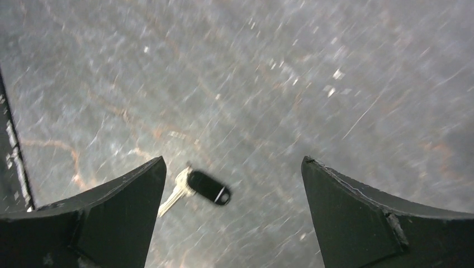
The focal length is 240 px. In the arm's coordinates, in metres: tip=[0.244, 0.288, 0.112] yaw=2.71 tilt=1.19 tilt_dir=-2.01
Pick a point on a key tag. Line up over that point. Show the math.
Key tag: pixel (203, 183)
Where the gripper would land: (231, 181)
Error right in the picture ~ -0.027 m
Error up in the picture ~ -0.003 m
Picture right, in the arm's axes = (cos(yaw), sin(yaw)) = (cos(2.71), sin(2.71)) = (-0.908, 0.418)
Picture up, in the arm's axes = (-sin(yaw), cos(yaw)) = (-0.418, -0.908)
Move = error right * picture right + error up * picture up = -0.027 * (-0.908, 0.418) + (-0.003) * (-0.418, -0.908) = (0.026, -0.009) m
Goal = tip + move = (0.244, 0.288) + (0.026, -0.009) = (0.270, 0.279) m
Length of the move = sqrt(0.026**2 + (-0.009)**2) = 0.028 m
Lined up already (within 0.02 m)? 0.028 >= 0.02, so no
